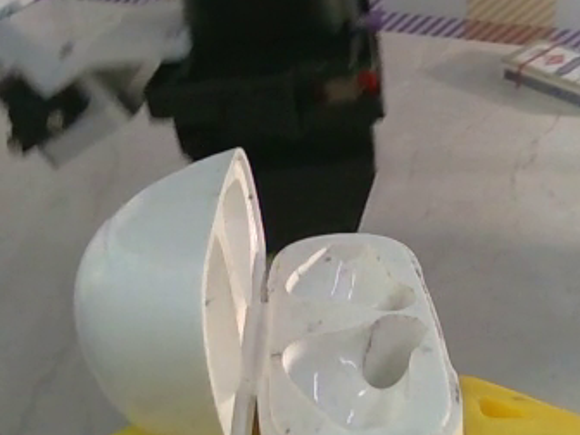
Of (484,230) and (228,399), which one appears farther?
(484,230)

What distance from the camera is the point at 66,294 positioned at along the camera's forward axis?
37.0 centimetres

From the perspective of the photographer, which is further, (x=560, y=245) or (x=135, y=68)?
(x=560, y=245)

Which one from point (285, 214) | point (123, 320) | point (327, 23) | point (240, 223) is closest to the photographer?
point (123, 320)

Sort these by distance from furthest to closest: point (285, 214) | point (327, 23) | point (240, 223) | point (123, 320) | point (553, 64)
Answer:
point (553, 64) > point (285, 214) > point (327, 23) > point (240, 223) > point (123, 320)

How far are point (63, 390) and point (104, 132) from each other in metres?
0.144

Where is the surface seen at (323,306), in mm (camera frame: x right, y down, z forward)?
(4, 10, 80)

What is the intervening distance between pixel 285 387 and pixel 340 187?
15.1 centimetres

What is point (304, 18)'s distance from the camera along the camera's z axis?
7.79 inches

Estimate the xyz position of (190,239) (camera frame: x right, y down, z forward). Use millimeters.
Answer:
(-9, 2, 67)

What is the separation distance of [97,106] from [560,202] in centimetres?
28.5

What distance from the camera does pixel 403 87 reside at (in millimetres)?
528

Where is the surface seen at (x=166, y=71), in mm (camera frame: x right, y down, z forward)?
(-36, -43, 200)

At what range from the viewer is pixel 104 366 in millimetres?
65

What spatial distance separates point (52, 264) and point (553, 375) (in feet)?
0.878

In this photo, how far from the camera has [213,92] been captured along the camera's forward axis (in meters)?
0.185

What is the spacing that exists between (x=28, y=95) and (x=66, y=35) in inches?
18.77

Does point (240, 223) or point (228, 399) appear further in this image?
point (240, 223)

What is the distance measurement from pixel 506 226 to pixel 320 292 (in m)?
0.325

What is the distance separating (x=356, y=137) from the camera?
0.207 meters

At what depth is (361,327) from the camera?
3.02 inches

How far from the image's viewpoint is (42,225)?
0.420m

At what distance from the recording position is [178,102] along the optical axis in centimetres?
18.8
